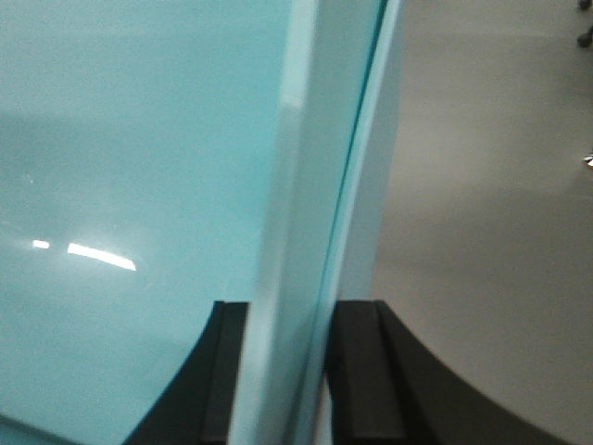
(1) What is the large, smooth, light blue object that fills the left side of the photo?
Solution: It looks like a plastic bin, seen from close up at its rim.
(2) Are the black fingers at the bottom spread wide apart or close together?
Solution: They are close together, one on each side of a light blue edge.
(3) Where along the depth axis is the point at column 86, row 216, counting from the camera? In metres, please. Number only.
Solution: 0.212
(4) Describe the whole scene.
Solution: A gripper's two dark fingers are at the bottom of the view, on either side of the rim of a light blue plastic bin. The bin's smooth inside fills the left, with a bright reflection on it. To the right is a plain grey surface, with small dark and shiny things partly in view at the far edge.
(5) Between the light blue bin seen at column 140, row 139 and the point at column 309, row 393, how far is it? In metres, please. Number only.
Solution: 0.151
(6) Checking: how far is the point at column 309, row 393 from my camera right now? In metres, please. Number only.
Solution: 0.102
